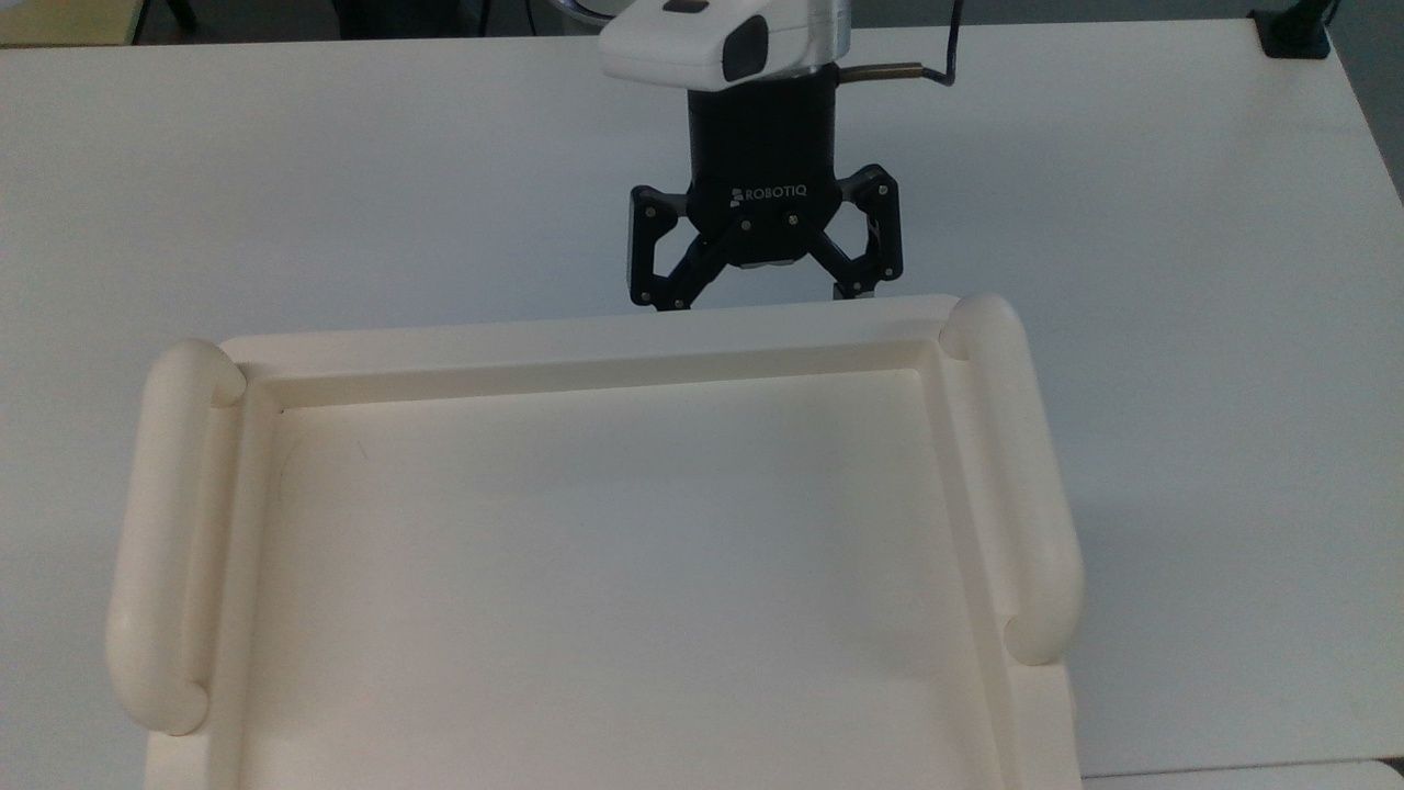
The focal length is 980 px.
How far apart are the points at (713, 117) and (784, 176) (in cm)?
4.4
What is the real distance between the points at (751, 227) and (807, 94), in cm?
7.5
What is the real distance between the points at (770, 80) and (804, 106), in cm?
2.9
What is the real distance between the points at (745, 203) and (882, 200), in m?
0.074
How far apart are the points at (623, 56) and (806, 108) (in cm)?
9.4
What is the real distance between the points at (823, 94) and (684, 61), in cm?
9.1
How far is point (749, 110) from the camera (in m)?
0.462
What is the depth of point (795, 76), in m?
0.497
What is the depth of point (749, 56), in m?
0.422
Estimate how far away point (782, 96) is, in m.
0.459
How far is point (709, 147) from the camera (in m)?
0.482
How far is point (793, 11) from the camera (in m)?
0.430
